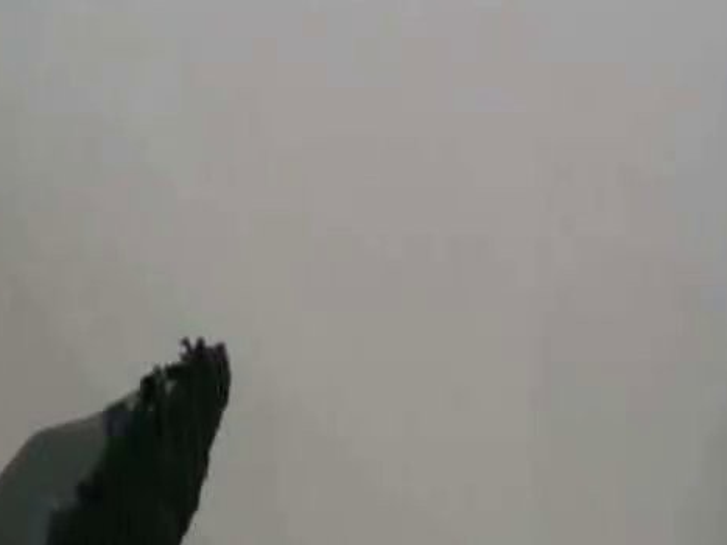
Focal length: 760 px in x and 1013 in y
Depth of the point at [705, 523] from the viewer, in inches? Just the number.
24.1
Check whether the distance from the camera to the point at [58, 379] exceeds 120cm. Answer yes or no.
no
